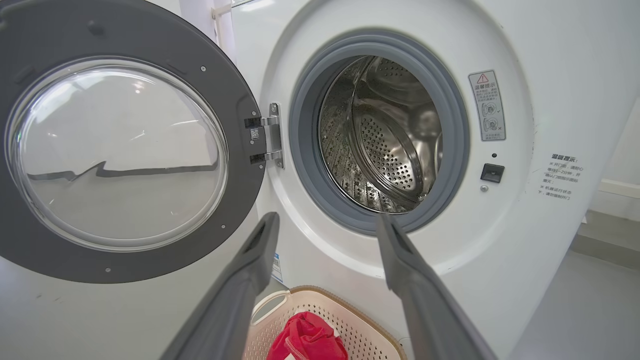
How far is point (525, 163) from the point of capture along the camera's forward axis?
0.878ft

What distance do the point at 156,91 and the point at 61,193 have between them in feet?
0.628

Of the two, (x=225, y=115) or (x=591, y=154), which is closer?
(x=591, y=154)

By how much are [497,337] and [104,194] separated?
23.89 inches

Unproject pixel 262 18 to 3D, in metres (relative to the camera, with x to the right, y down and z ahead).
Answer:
(-0.098, -0.284, 0.435)

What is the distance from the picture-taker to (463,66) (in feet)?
0.927

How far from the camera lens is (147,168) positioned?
378 mm

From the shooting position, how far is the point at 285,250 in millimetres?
630

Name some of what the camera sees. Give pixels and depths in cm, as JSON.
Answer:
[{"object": "cream basket", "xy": [360, 320], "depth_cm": 47.7}, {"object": "washing machine", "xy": [525, 240], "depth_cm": 28.0}]

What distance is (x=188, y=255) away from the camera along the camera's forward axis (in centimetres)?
47.6

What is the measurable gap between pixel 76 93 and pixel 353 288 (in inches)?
21.55

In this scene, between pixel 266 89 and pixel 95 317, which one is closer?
pixel 266 89

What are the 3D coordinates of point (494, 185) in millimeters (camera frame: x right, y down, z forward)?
(220, 9, 300)

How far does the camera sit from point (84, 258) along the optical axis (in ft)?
1.219

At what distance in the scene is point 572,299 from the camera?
65.2cm

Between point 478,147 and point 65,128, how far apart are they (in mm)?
527

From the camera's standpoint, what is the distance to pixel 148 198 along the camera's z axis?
39.7 cm

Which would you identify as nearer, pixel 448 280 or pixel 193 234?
pixel 448 280
